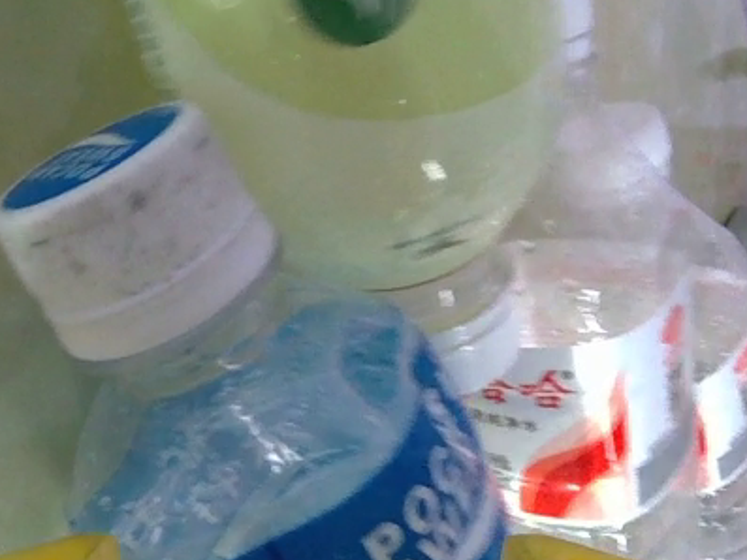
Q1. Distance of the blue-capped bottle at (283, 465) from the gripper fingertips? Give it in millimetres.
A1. 12 millimetres

